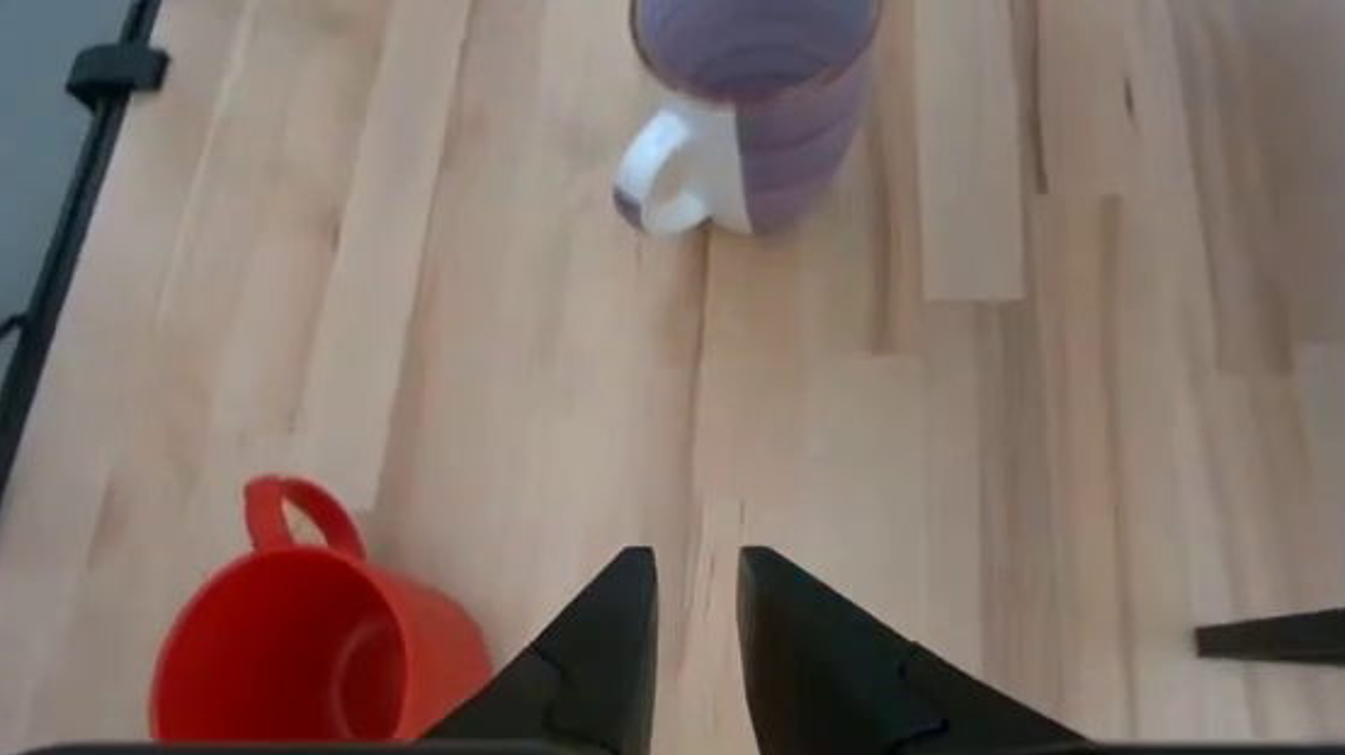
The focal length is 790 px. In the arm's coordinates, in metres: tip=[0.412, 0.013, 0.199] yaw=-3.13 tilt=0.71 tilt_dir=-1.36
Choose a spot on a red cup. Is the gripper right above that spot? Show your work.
Red cup: at (324, 651)
Spot straight below the gripper: (749, 665)
Offset right in the picture ≈ -0.166 m
Offset up in the picture ≈ 0.005 m
Picture right, in the arm's axes = (cos(yaw), sin(yaw)) = (cos(-3.13), sin(-3.13)) = (-1.000, -0.012)
Picture up, in the arm's axes = (-sin(yaw), cos(yaw)) = (0.012, -1.000)
Move = offset right × picture right + offset up × picture up = -0.166 × (-1.000, -0.012) + 0.005 × (0.012, -1.000) = (0.166, -0.003) m
New position = tip + move = (0.412, 0.013) + (0.166, -0.003) = (0.578, 0.010) m
Length of the move = √(0.166² + (-0.003)²) = 0.166 m
Lined up (within 0.02 m)? 0.166 ≥ 0.02, so no
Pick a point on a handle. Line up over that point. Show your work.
Handle: at (664, 142)
Spot straight below the gripper: (749, 665)
Offset right in the picture ≈ -0.019 m
Offset up in the picture ≈ 0.171 m
Picture right, in the arm's axes = (cos(yaw), sin(yaw)) = (cos(-3.13), sin(-3.13)) = (-1.000, -0.012)
Picture up, in the arm's axes = (-sin(yaw), cos(yaw)) = (0.012, -1.000)
Move = offset right × picture right + offset up × picture up = -0.019 × (-1.000, -0.012) + 0.171 × (0.012, -1.000) = (0.021, -0.171) m
New position = tip + move = (0.412, 0.013) + (0.021, -0.171) = (0.433, -0.158) m
Length of the move = √(0.021² + (-0.171)²) = 0.172 m
Lined up before the move (within 0.02 m)? 0.172 ≥ 0.02, so no
